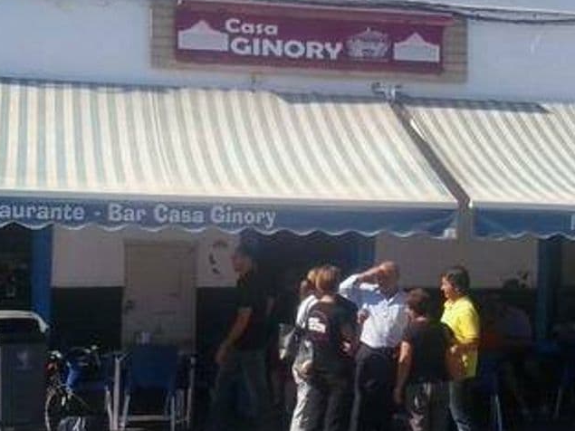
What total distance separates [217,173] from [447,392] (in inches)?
124

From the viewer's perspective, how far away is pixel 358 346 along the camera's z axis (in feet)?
31.8

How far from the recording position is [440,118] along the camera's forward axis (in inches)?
498

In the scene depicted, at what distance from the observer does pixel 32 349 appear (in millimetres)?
9076

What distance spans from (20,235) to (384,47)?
4388 mm

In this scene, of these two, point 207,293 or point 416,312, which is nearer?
point 416,312

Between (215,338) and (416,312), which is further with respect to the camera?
(215,338)

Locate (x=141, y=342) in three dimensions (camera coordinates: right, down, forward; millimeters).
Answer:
(-1340, 1169, 10953)

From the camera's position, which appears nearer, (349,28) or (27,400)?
(27,400)

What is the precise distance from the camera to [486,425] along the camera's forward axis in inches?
410

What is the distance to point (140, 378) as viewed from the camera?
35.0 feet

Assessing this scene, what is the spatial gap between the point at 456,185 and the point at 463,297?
5.91 ft

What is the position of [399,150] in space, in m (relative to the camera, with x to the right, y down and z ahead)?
(1.10, -0.64, 11.68)

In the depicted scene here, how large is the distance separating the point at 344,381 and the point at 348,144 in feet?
11.7

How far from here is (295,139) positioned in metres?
11.8

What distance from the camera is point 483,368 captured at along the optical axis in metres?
10.6

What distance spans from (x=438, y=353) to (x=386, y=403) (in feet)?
3.72

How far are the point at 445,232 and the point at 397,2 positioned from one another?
3.52 meters

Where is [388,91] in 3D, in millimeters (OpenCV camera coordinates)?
(1086, -1335, 12841)

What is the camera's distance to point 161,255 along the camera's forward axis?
1306cm

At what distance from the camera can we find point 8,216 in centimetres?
976
